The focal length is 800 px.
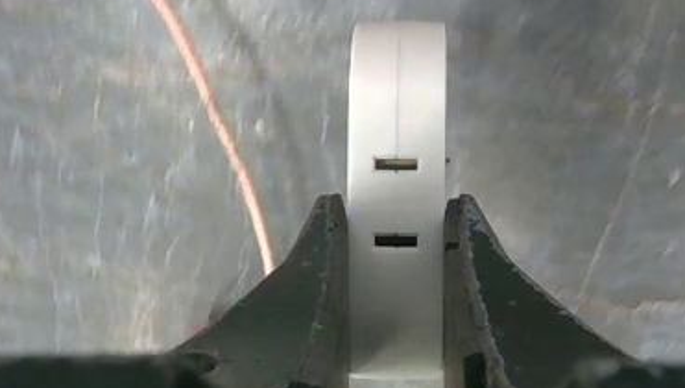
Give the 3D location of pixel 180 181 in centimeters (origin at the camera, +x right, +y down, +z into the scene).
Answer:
(-4.9, -0.4, 25.1)

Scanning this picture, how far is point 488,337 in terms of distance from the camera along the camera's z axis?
0.083m

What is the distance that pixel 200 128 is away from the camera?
242 mm

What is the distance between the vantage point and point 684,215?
21.7 centimetres

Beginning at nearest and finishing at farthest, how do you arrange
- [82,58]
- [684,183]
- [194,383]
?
[194,383] < [684,183] < [82,58]

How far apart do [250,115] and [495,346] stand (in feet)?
0.543

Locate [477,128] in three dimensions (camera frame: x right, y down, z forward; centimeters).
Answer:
(3.8, -1.9, 22.1)

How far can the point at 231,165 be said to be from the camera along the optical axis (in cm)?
24.4

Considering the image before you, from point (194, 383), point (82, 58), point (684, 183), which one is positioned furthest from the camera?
point (82, 58)

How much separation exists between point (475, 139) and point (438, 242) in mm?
91

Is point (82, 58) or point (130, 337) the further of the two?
point (130, 337)

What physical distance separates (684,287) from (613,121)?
0.055m

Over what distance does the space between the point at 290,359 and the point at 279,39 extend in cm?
15.8

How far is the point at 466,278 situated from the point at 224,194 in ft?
0.510

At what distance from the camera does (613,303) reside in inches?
9.16

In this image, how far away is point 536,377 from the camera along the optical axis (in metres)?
0.072

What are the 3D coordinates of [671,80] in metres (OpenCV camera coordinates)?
(0.087, -0.030, 0.202)

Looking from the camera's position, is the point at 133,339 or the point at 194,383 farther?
the point at 133,339

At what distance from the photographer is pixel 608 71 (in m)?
0.205

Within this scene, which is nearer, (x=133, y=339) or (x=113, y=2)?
(x=113, y=2)

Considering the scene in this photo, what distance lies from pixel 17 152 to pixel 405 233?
16.8cm

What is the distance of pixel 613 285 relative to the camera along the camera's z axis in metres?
0.230

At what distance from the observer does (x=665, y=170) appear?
0.697ft
